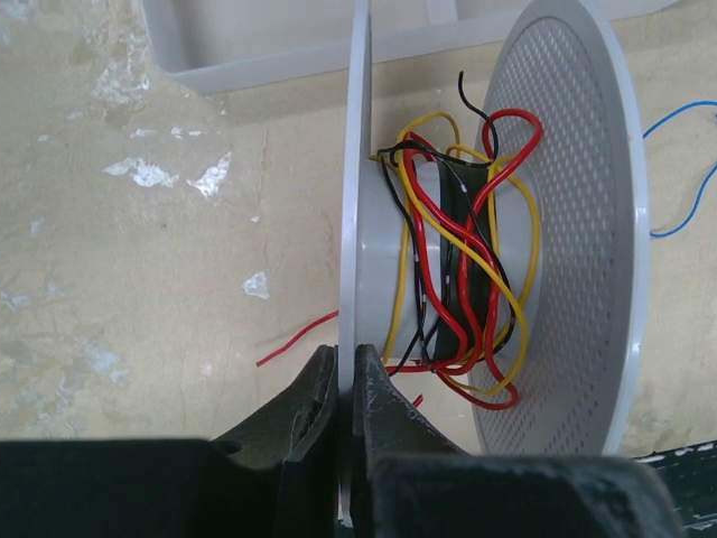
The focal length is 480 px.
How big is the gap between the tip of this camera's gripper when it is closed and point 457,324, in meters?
0.04

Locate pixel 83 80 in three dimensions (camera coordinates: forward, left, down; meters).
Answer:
(0.277, 0.156, -0.107)

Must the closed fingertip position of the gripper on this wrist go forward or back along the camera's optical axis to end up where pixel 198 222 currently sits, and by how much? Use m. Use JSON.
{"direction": "forward", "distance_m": 0.148}

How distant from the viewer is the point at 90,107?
280 millimetres

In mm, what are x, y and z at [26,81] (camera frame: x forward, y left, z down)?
(276, 187, -105)

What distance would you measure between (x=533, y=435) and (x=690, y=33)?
11.28 inches

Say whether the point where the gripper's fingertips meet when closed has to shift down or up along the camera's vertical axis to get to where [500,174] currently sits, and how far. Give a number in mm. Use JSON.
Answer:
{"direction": "up", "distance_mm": 57}

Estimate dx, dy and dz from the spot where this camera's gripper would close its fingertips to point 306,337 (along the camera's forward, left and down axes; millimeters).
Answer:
(166, 31, 18)

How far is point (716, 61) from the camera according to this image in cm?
29.3

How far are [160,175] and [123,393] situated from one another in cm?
14.3

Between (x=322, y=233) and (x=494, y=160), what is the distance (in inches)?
6.04

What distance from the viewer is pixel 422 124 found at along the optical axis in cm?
29.2

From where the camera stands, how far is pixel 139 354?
0.31 m

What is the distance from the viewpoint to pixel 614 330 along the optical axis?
110mm

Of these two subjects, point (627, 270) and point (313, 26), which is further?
point (313, 26)

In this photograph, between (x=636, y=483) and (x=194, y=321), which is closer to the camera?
(x=636, y=483)

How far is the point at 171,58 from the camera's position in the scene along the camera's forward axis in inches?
9.99

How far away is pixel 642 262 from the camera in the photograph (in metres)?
0.10

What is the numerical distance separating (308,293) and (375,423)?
0.23 meters

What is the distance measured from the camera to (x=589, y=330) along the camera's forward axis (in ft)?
0.40

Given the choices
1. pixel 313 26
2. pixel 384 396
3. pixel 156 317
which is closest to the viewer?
pixel 384 396

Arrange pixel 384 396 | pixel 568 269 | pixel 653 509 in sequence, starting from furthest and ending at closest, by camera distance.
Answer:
pixel 568 269
pixel 384 396
pixel 653 509

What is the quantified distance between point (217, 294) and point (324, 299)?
67 mm

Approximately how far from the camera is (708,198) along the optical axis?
311 mm

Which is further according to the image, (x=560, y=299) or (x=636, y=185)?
(x=560, y=299)

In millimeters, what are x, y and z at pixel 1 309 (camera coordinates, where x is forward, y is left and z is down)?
(301, 219, 25)

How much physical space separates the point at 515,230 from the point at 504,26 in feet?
0.52
